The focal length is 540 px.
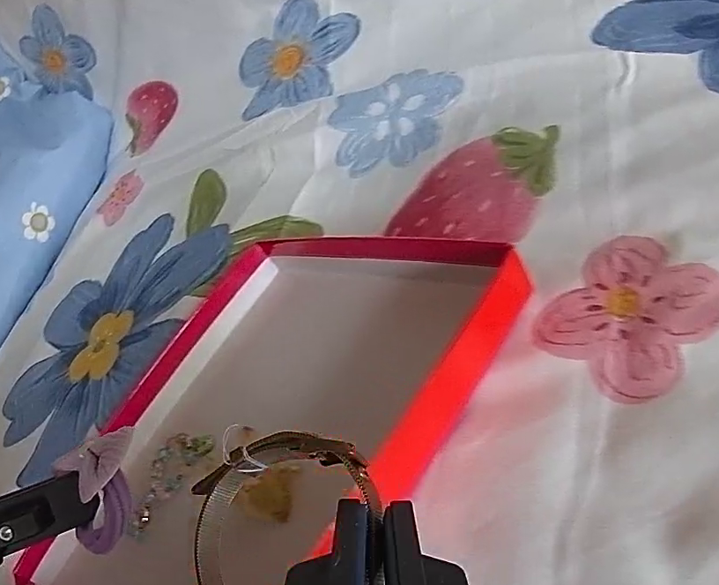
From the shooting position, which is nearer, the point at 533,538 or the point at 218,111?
the point at 533,538

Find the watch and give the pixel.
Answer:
[212,544]

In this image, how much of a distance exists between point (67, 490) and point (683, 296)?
246mm

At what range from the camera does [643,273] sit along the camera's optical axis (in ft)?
0.681

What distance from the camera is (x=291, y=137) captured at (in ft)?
1.493

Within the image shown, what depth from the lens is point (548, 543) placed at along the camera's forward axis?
0.156 meters

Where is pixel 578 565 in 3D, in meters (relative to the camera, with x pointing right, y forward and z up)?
(0.070, 0.146, -0.084)

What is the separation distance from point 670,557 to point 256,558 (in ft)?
0.545

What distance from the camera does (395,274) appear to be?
0.290 m

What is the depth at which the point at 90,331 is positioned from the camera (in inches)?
18.39

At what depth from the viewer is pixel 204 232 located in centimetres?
46.0

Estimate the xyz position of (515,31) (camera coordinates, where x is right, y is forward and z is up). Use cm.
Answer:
(12.0, 38.1, 20.9)

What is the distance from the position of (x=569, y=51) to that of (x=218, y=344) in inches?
12.66

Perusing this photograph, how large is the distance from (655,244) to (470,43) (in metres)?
0.262

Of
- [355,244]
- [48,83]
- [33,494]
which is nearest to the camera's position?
[33,494]

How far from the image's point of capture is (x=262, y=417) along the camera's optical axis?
279mm

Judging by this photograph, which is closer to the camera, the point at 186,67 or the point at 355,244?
the point at 355,244

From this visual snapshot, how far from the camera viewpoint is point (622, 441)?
168 millimetres
